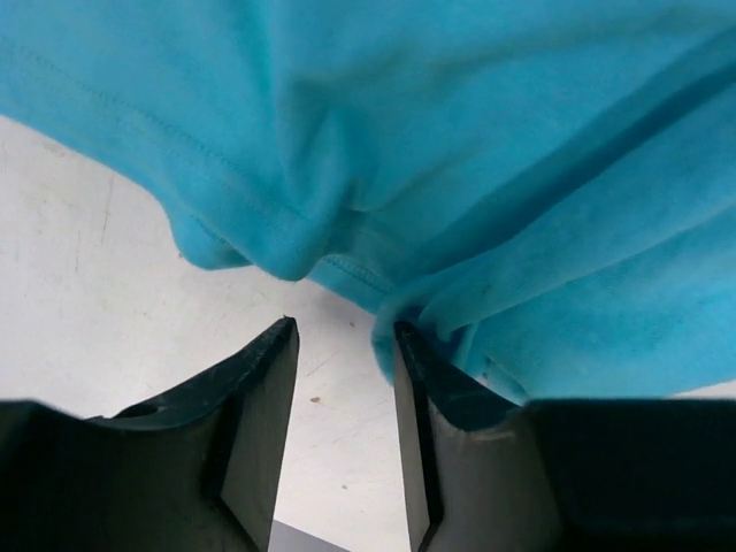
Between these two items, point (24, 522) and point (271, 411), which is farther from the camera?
point (271, 411)

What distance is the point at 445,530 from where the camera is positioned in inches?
2.79

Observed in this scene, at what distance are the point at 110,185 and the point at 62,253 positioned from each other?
0.06 m

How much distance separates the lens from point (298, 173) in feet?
0.38

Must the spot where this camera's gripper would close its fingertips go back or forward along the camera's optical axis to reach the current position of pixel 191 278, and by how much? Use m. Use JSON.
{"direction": "forward", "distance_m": 0.029}

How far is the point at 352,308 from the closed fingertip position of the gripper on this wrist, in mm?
20

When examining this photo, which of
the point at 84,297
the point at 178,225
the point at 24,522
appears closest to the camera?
the point at 24,522

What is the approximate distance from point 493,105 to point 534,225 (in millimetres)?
30

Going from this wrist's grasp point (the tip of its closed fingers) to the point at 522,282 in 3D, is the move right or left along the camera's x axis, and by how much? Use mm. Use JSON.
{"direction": "right", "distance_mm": 46}

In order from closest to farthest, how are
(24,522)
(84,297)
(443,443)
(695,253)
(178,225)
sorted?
1. (24,522)
2. (443,443)
3. (695,253)
4. (178,225)
5. (84,297)

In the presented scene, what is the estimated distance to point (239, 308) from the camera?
18.6 cm

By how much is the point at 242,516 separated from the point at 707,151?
0.388 feet

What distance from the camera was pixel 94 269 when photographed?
19.0 cm

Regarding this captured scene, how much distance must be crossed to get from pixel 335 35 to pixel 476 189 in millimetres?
52

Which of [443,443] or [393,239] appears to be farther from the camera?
[393,239]

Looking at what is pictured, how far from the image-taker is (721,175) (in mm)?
90

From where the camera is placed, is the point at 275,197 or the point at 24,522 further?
the point at 275,197

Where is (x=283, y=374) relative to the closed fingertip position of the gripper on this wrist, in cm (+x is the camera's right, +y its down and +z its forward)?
(-1.7, 1.1, -1.8)

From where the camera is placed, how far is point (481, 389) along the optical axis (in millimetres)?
88

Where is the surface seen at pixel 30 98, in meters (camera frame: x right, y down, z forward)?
(-0.094, -0.052, 0.128)

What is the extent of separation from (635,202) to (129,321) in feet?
0.69

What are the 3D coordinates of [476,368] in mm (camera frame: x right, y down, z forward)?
(36, 27, 138)

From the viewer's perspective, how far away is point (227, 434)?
0.08 m

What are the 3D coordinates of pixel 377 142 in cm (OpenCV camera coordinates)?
(0.5, -3.4, 11.2)

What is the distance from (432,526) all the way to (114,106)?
129 millimetres

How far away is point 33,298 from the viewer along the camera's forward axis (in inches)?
8.72

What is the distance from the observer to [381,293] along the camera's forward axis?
14.9 centimetres
